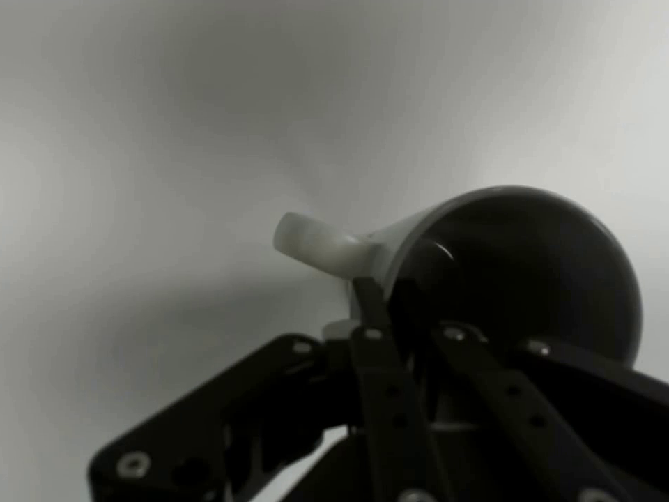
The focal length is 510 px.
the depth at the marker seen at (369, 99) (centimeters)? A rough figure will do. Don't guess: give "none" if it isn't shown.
none

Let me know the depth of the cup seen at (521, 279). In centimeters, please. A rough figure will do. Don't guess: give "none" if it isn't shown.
Approximately 23 cm

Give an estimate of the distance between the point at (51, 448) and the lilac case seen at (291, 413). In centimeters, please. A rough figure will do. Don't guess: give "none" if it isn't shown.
none

